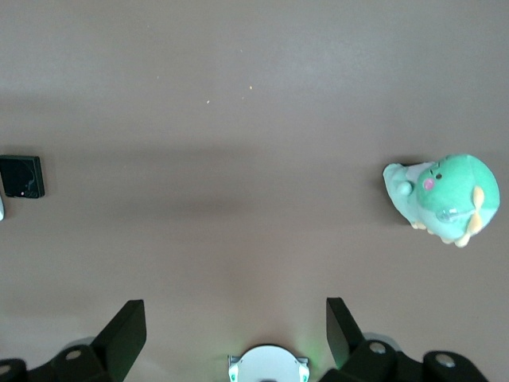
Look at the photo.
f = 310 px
The side offset from the fingertips to the green plush toy at pixel (448, 196) works out to 0.279 meters to the right.
The depth of the green plush toy at pixel (448, 196) is 0.424 meters.
In the wrist view, the vertical jog that puts the tool tip in line with the green plush toy at pixel (448, 196) is 0.023 meters up.
